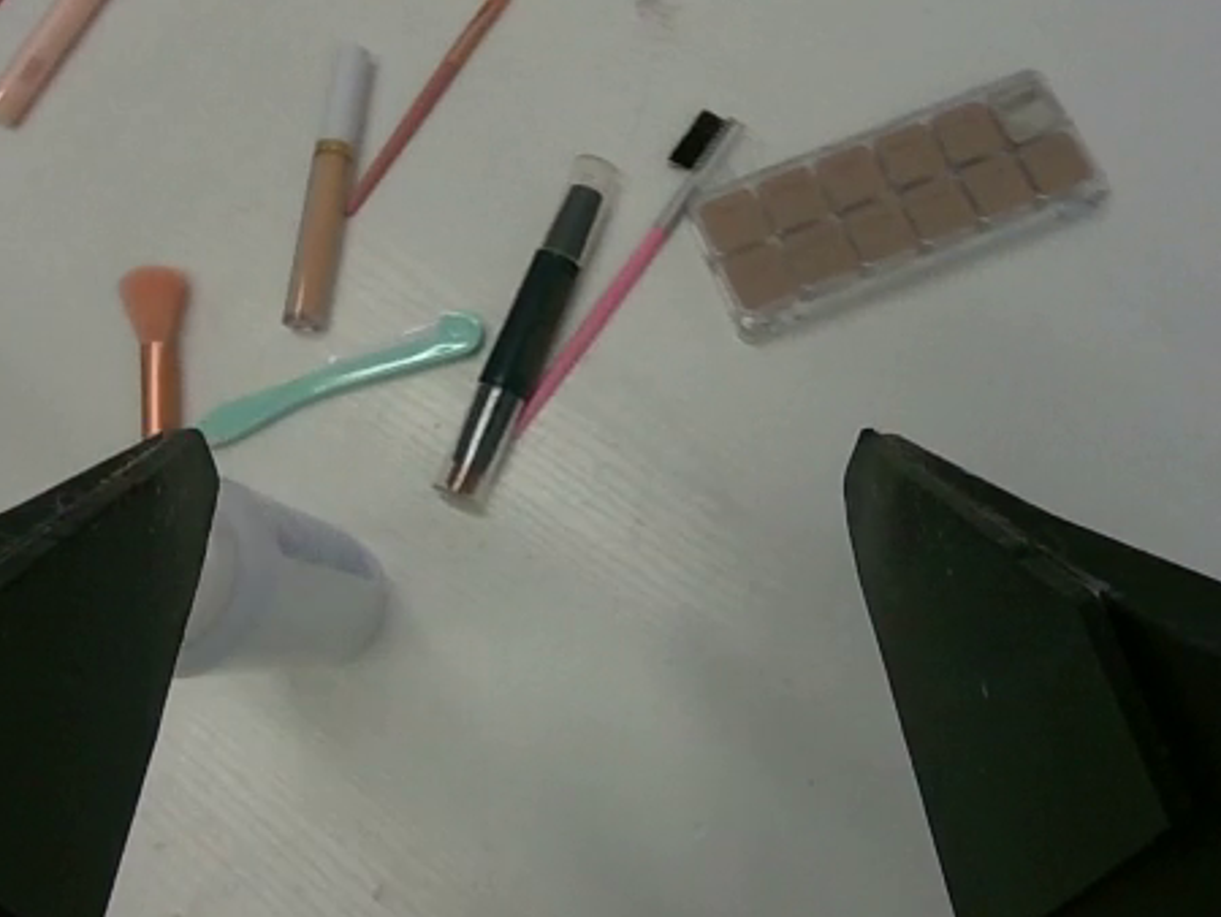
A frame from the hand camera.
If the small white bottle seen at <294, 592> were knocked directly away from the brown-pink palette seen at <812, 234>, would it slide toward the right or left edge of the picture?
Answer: left
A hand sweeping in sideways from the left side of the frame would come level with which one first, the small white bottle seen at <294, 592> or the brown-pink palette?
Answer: the small white bottle
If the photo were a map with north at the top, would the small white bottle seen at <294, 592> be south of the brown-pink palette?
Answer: yes
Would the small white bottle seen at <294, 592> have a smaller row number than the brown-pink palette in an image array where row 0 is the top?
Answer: no
